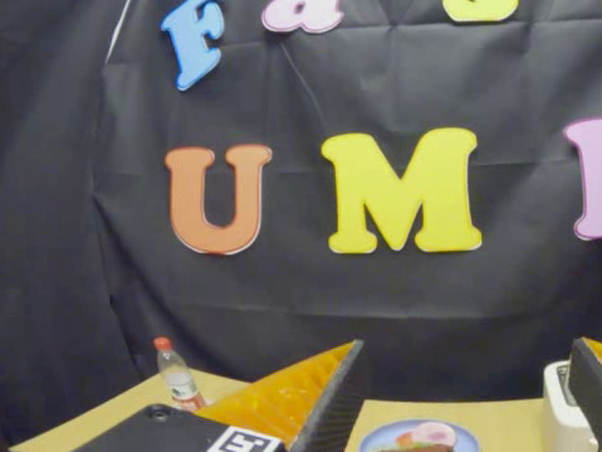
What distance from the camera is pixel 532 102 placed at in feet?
2.400

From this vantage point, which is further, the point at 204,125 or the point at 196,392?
the point at 204,125

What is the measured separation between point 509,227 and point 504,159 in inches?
6.63

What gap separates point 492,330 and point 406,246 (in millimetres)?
280

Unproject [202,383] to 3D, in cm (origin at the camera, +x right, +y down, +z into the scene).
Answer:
(-28.0, 42.3, 88.8)

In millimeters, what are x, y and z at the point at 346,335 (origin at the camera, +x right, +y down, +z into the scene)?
(84, 282, 893)

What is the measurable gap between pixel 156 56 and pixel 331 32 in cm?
56.0

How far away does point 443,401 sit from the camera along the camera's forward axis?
82.3 cm

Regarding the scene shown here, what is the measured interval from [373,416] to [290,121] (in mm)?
748

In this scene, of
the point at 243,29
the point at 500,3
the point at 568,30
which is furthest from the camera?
the point at 243,29

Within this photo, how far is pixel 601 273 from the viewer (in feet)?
2.238

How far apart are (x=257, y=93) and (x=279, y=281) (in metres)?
0.509

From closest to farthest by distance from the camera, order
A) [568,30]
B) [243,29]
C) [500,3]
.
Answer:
1. [568,30]
2. [500,3]
3. [243,29]

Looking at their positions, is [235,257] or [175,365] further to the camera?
[235,257]

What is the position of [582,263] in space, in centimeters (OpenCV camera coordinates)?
(57.0, 11.0, 69.4)

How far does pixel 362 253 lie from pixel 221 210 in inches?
14.57

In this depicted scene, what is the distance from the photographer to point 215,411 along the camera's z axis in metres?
0.106

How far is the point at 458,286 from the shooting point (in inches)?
31.43

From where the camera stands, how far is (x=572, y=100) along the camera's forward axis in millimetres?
694

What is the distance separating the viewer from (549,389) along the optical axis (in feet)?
1.548

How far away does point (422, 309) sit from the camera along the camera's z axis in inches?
32.54

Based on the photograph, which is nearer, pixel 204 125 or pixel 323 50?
pixel 323 50

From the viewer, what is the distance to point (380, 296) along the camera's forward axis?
86.2cm
